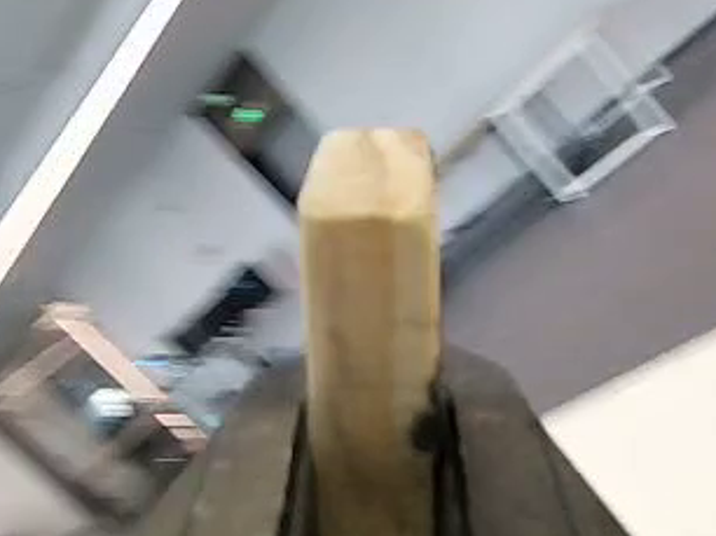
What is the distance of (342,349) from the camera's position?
7.1 cm

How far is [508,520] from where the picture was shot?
2.46 inches

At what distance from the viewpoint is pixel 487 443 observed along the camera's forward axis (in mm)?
70

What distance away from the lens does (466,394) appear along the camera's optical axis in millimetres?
76

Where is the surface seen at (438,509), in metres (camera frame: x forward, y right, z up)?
(0.073, 0.008, -0.025)

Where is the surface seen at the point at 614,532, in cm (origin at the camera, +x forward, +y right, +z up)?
(6.3, 2.3, -2.4)

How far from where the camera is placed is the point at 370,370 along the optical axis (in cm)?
7.2

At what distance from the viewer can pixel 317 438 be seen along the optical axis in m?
0.074

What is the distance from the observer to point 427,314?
0.070 meters

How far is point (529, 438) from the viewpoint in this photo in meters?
0.071

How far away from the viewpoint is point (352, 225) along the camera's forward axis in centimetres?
6.8
